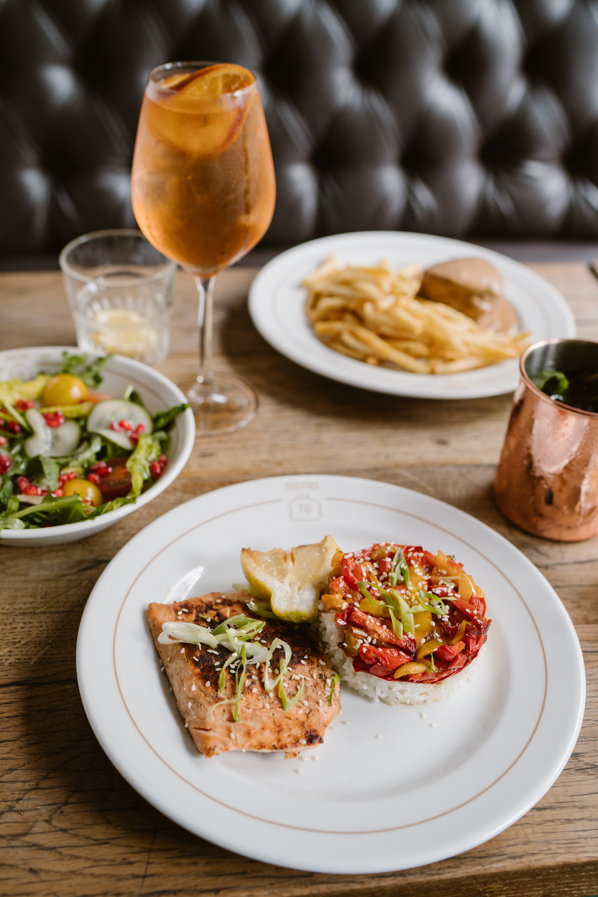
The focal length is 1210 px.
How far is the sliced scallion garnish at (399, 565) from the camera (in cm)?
64.0
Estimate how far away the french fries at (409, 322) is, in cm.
84.5
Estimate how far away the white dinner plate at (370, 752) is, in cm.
60.3
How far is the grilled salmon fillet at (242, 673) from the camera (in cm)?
59.9
